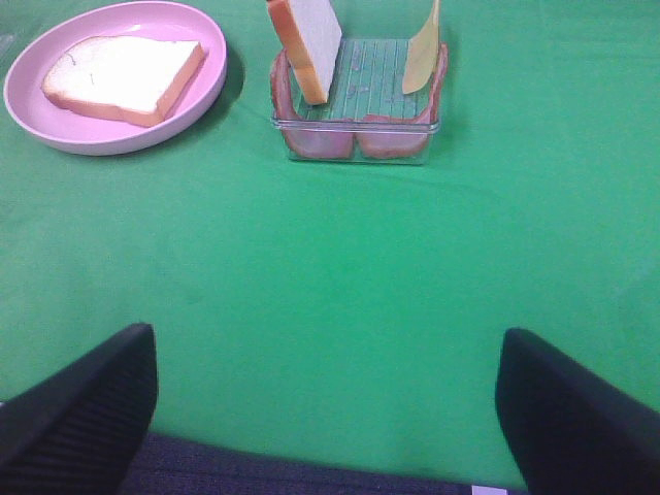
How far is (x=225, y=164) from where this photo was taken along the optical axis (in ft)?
1.461

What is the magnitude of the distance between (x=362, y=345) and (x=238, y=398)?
3.39 inches

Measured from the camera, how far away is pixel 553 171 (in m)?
0.414

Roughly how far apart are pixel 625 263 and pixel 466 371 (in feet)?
0.461

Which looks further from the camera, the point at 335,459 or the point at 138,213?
the point at 138,213

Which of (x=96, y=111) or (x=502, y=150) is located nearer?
(x=502, y=150)

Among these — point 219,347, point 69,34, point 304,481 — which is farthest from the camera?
point 69,34

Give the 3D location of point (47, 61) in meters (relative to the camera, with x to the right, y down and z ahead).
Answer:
(-0.284, -0.169, 0.524)

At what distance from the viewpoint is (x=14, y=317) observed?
1.233 ft

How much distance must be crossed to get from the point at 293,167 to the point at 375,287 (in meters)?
0.134

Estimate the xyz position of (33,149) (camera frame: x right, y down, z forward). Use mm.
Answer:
(-270, -73, 474)

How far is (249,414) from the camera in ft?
1.062

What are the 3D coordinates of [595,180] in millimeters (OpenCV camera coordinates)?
(206, -38, 405)

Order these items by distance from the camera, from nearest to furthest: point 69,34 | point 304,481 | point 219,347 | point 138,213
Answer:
point 304,481 < point 219,347 < point 138,213 < point 69,34

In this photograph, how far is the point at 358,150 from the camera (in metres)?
0.424

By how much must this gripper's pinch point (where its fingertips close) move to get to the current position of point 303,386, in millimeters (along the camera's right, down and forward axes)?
(-17, 69, 210)

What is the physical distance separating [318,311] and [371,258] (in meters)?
0.058

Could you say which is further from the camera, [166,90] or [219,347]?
[166,90]

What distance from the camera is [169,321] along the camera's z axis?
0.364 meters

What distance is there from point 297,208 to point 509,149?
0.184 metres

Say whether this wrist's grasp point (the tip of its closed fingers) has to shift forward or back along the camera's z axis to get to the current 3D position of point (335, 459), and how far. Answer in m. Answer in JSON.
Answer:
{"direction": "forward", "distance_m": 0.184}

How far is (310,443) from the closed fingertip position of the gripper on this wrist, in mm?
214

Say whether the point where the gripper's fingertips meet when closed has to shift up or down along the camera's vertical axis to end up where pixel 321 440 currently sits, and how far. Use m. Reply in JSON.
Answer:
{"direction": "down", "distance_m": 0.096}

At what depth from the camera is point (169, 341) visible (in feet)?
1.165

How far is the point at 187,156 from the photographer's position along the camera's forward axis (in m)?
0.454

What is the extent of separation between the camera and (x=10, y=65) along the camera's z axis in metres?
0.549

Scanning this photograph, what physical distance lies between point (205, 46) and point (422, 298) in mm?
341
